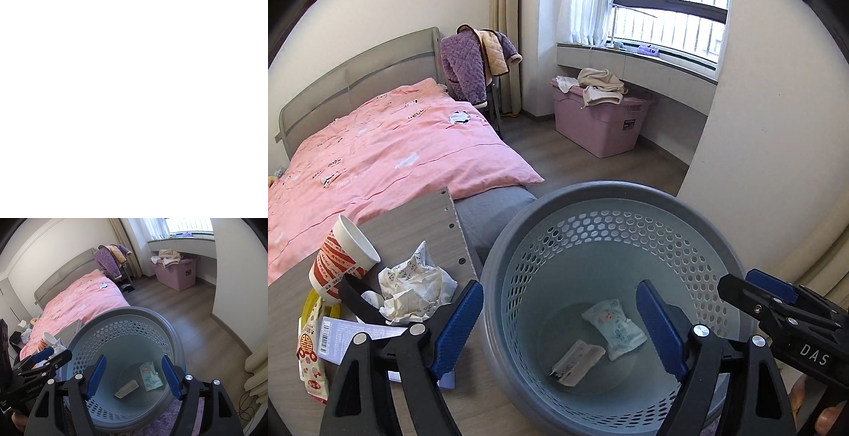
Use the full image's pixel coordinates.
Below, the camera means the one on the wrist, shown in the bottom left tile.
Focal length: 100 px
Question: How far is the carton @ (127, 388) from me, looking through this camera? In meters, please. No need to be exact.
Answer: The depth of the carton @ (127, 388) is 0.32 m.

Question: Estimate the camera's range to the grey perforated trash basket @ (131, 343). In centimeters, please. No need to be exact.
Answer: In this image, the depth of the grey perforated trash basket @ (131, 343) is roughly 33 cm.

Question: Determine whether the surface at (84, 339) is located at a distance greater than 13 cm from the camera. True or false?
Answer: true

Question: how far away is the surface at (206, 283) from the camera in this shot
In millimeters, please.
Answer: The range from the camera to the surface at (206, 283) is 1230 mm.

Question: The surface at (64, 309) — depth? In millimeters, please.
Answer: The distance between the lens and the surface at (64, 309) is 838 mm.

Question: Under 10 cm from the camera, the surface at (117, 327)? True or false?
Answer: false

